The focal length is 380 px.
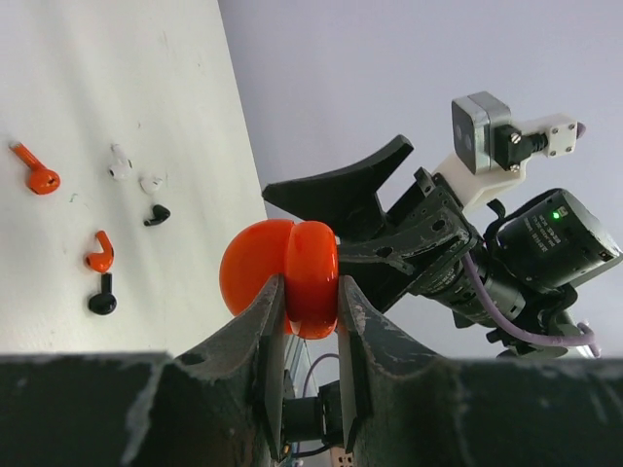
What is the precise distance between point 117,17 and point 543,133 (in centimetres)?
37.4

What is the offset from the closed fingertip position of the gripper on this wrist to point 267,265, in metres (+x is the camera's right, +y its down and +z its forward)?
(-0.018, -0.006, 0.007)

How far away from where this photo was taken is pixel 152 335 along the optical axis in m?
0.32

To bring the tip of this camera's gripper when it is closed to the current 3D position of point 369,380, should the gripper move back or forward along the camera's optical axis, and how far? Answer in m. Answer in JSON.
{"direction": "back", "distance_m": 0.076}

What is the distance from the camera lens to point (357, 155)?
2.551 feet

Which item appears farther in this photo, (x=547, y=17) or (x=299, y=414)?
(x=547, y=17)

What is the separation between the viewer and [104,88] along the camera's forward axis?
0.31m

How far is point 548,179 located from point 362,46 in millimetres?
450

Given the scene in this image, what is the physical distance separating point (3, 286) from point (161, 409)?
224mm

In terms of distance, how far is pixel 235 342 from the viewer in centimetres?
8.3

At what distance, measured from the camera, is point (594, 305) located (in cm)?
79.5

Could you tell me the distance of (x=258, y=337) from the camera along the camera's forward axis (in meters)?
0.09

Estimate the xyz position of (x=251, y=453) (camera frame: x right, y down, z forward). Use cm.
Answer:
(-1.2, 4.2, 7.1)

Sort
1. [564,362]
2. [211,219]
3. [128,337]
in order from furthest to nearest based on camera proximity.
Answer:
[211,219], [128,337], [564,362]

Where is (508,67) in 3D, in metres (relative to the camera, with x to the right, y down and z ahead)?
(0.359, -0.310, 0.706)

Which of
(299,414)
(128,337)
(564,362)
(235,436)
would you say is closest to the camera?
(564,362)

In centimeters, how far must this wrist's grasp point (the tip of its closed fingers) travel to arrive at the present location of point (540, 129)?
16.6

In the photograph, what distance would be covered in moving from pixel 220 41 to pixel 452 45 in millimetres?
427

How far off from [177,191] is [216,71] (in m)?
0.30

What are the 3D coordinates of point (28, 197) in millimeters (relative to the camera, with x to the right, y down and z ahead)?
(-172, -21, 223)

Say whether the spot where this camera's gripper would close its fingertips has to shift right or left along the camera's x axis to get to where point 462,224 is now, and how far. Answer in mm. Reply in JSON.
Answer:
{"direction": "right", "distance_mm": 82}

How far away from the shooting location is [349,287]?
12.7cm

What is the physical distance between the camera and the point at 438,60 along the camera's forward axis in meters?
0.72

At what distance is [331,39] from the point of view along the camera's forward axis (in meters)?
0.73

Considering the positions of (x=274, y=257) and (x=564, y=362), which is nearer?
(x=564, y=362)

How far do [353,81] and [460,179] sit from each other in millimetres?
561

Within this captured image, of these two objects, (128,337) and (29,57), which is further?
(128,337)
